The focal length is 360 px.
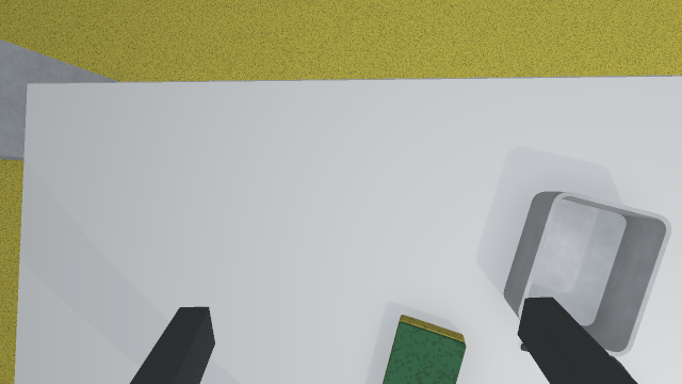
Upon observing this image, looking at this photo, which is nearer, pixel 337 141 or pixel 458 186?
pixel 458 186

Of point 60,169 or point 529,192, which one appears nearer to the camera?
point 529,192

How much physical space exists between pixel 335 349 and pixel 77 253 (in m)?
0.394

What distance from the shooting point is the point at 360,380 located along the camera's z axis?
42.4cm

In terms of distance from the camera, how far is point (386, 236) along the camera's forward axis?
417mm

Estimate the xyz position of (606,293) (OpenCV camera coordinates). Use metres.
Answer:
(0.263, 0.101, 0.358)

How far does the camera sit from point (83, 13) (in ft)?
4.548

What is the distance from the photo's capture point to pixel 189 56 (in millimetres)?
1281

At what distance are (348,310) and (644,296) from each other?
27.9 centimetres

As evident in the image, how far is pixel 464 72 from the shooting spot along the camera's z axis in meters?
1.068

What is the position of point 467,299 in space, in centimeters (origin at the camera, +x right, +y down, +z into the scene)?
(13.8, 11.7, 39.6)

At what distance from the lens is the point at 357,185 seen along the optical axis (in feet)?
1.392

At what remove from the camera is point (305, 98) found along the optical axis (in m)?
0.439

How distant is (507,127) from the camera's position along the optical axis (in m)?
0.386

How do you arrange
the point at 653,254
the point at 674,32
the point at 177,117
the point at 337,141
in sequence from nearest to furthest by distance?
1. the point at 653,254
2. the point at 337,141
3. the point at 177,117
4. the point at 674,32

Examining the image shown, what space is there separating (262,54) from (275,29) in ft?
0.306

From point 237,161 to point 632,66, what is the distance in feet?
3.563
